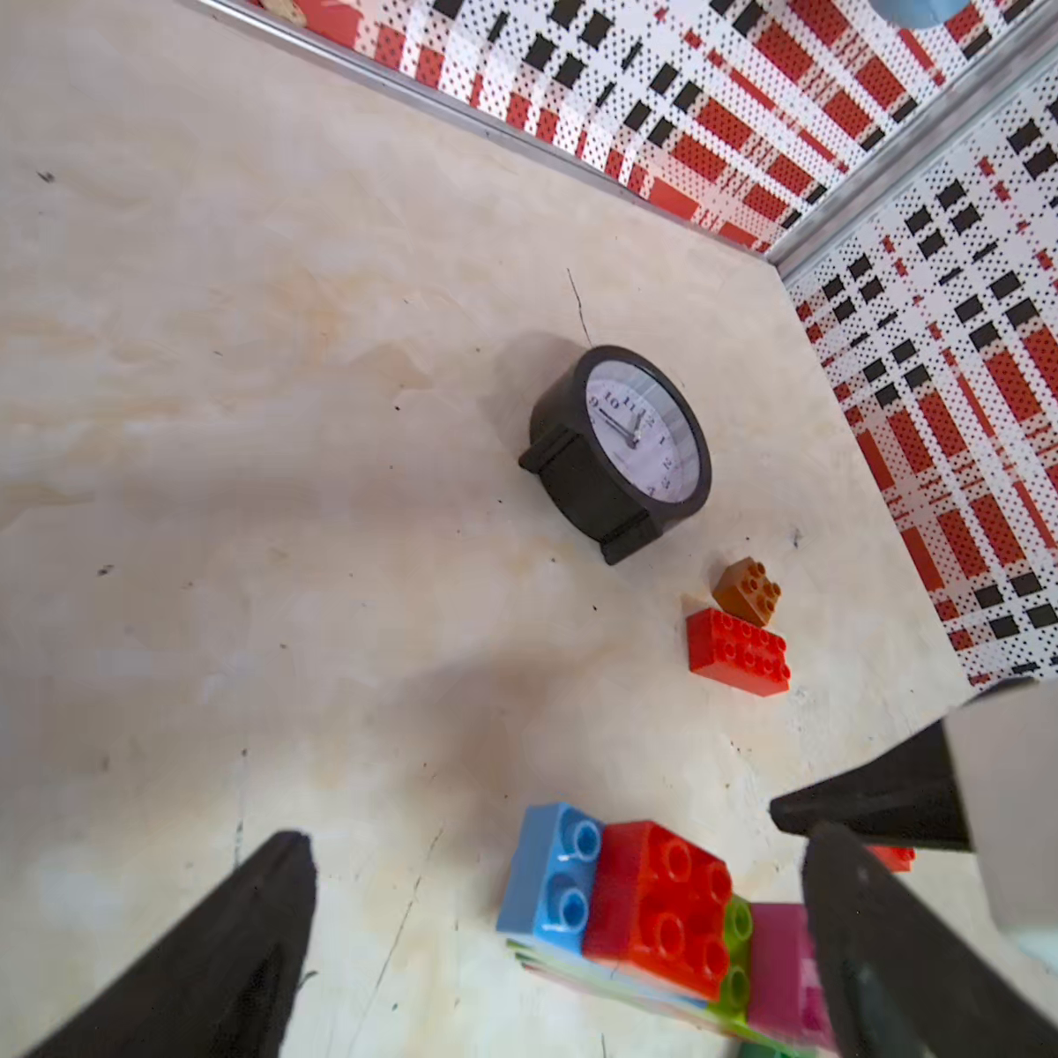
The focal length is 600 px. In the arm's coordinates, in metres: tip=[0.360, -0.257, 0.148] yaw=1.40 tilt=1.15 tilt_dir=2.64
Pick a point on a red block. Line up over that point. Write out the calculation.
Red block: at (661, 883)
Going straight down, the gripper lands at: (305, 897)
Offset right in the image ~ 0.068 m
Offset up in the image ~ 0.002 m
Image right, in the arm's axes = (cos(yaw), sin(yaw)) = (cos(1.40), sin(1.40)) = (0.170, 0.985)
Image up, in the arm's axes = (-sin(yaw), cos(yaw)) = (-0.985, 0.170)
Move = offset right * image right + offset up * image up = 0.068 * (0.170, 0.985) + 0.002 * (-0.985, 0.170) = (0.010, 0.067) m
New position = tip + move = (0.360, -0.257) + (0.010, 0.067) = (0.370, -0.190) m
Length of the move = sqrt(0.010**2 + 0.067**2) = 0.068 m
Lined up already (within 0.02 m)? 0.068 >= 0.02, so no
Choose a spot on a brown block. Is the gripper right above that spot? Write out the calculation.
Brown block: at (743, 592)
Going straight down, the gripper lands at: (305, 897)
Offset right in the image ~ 0.222 m
Offset up in the image ~ 0.154 m
Image right, in the arm's axes = (cos(yaw), sin(yaw)) = (cos(1.40), sin(1.40)) = (0.170, 0.985)
Image up, in the arm's axes = (-sin(yaw), cos(yaw)) = (-0.985, 0.170)
Move = offset right * image right + offset up * image up = 0.222 * (0.170, 0.985) + 0.154 * (-0.985, 0.170) = (-0.114, 0.245) m
New position = tip + move = (0.360, -0.257) + (-0.114, 0.245) = (0.246, -0.012) m
Length of the move = sqrt((-0.114)**2 + 0.245**2) = 0.270 m
Lined up (within 0.02 m)? 0.270 >= 0.02, so no
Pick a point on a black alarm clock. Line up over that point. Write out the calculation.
Black alarm clock: at (620, 457)
Going straight down, the gripper lands at: (305, 897)
Offset right in the image ~ 0.119 m
Offset up in the image ~ 0.199 m
Image right, in the arm's axes = (cos(yaw), sin(yaw)) = (cos(1.40), sin(1.40)) = (0.170, 0.985)
Image up, in the arm's axes = (-sin(yaw), cos(yaw)) = (-0.985, 0.170)
Move = offset right * image right + offset up * image up = 0.119 * (0.170, 0.985) + 0.199 * (-0.985, 0.170) = (-0.176, 0.151) m
New position = tip + move = (0.360, -0.257) + (-0.176, 0.151) = (0.184, -0.106) m
Length of the move = sqrt((-0.176)**2 + 0.151**2) = 0.232 m
Lined up already (within 0.02 m)? 0.232 >= 0.02, so no
